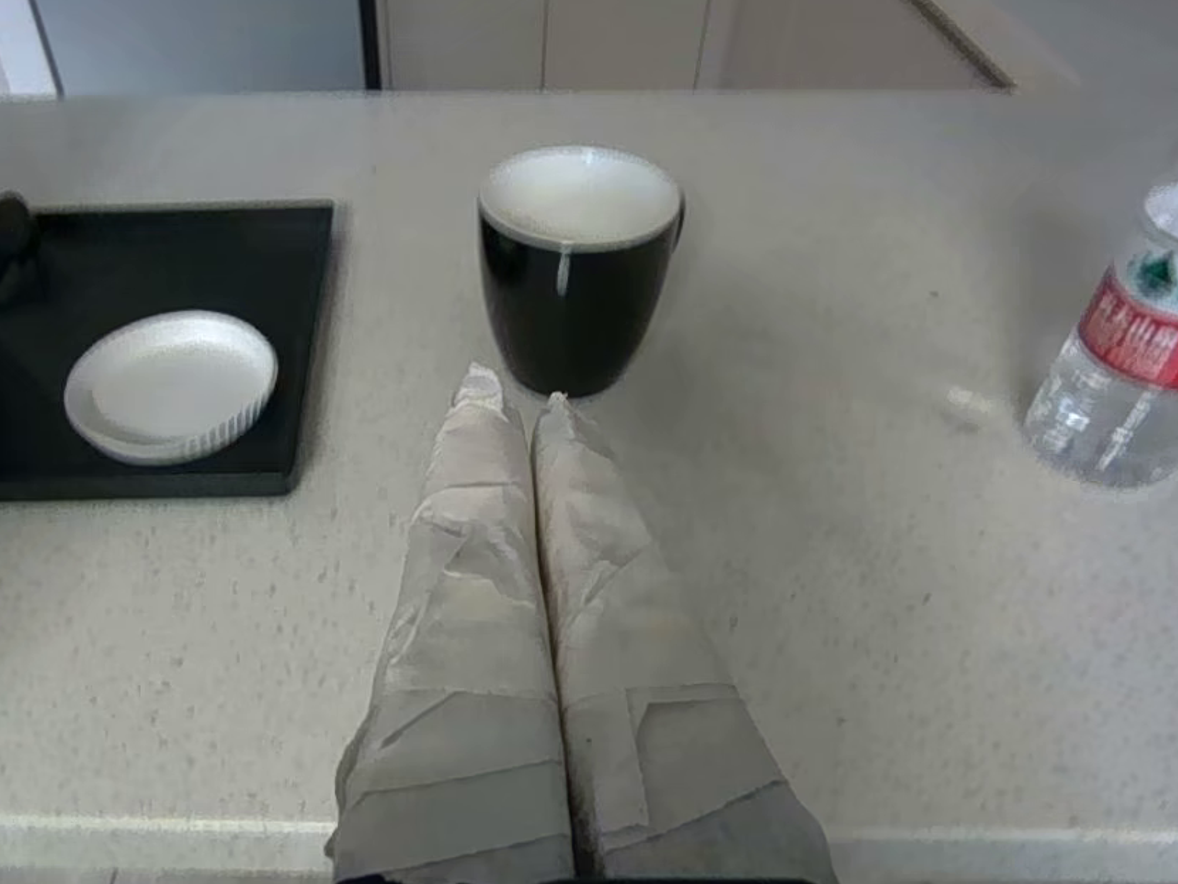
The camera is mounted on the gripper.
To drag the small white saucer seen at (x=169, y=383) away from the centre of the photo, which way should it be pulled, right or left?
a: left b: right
a
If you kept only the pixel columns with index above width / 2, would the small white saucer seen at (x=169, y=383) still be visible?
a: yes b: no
b
